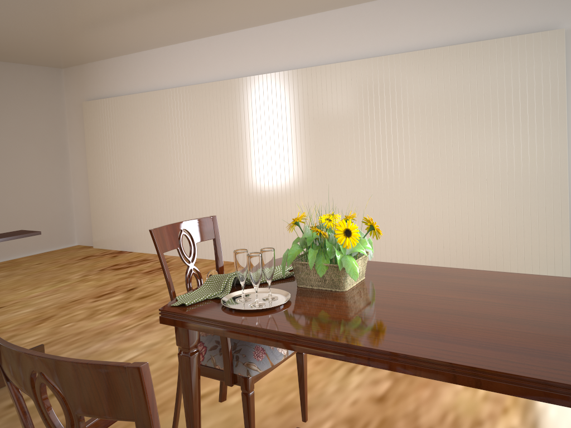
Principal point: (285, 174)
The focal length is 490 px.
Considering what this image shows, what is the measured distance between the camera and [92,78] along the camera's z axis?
646 cm

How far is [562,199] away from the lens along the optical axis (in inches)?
143

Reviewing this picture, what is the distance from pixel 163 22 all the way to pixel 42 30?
1185 mm

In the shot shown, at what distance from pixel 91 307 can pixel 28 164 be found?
126 inches

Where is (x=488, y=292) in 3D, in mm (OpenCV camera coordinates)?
(573, 332, 1389)

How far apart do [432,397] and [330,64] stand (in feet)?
10.0

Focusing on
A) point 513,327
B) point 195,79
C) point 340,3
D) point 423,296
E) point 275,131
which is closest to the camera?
point 513,327

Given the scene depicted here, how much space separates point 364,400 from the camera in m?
2.31

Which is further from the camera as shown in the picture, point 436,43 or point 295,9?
point 295,9

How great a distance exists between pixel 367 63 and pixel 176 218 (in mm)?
2848

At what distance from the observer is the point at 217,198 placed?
5.39m

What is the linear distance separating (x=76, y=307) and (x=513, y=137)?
3.70 meters

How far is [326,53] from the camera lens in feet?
15.2

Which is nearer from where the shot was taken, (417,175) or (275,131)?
(417,175)

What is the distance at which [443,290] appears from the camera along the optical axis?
56.4 inches

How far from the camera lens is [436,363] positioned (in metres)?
0.98

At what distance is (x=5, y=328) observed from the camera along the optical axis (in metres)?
3.58

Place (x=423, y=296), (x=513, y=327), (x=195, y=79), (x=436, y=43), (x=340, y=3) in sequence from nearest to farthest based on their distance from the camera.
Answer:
(x=513, y=327), (x=423, y=296), (x=436, y=43), (x=340, y=3), (x=195, y=79)

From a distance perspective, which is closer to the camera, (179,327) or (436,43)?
(179,327)

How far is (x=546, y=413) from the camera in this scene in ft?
6.97

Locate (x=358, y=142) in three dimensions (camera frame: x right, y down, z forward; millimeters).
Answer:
(657, -286, 4451)

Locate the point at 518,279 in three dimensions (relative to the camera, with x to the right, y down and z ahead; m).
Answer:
(0.71, 0.32, 1.50)

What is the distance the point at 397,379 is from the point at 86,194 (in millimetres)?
5391
